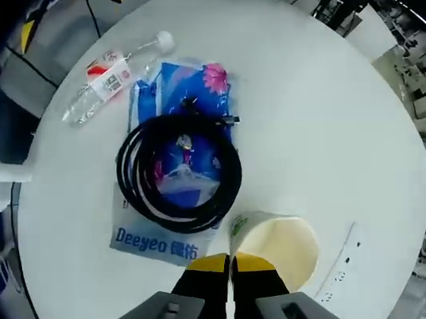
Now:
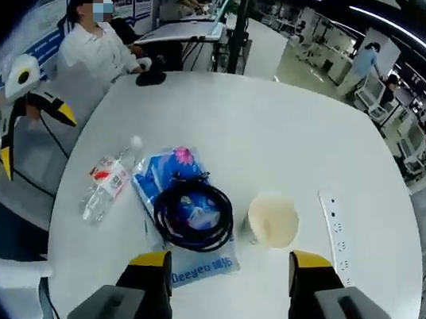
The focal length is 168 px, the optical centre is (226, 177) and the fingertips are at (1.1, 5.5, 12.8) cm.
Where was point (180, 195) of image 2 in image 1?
[179, 132]
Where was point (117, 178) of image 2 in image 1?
[114, 78]
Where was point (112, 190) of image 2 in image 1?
[103, 93]
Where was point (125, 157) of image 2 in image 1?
[141, 55]
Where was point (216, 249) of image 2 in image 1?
[188, 230]
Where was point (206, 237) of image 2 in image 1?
[180, 209]
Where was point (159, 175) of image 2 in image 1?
[165, 92]
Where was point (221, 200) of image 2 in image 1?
[232, 167]
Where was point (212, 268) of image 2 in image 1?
[168, 251]
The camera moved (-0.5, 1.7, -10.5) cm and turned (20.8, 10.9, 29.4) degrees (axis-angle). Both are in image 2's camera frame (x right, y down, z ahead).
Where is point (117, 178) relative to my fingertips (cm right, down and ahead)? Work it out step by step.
In image 1: (114, 78)
Lens distortion: too large to triangulate
Depth: about 22.7 cm
Right of the camera: about -17.5 cm
Down from the camera: about 0.0 cm
Offset = (right, down, depth) - fingertips = (-17.5, 0.0, 22.7) - (1.1, 5.5, 12.8) = (-18.6, -5.5, 9.9) cm
Between the fingers? no
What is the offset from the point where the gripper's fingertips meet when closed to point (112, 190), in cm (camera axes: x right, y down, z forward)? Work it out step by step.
In image 1: (103, 93)
Lens distortion: too large to triangulate
Depth: about 22.4 cm
Right of the camera: about -18.4 cm
Down from the camera: about 2.1 cm
Offset = (right, down, depth) - fingertips = (-18.4, 2.1, 22.4) - (1.1, 5.5, 12.8) = (-19.5, -3.4, 9.6) cm
Between the fingers? no
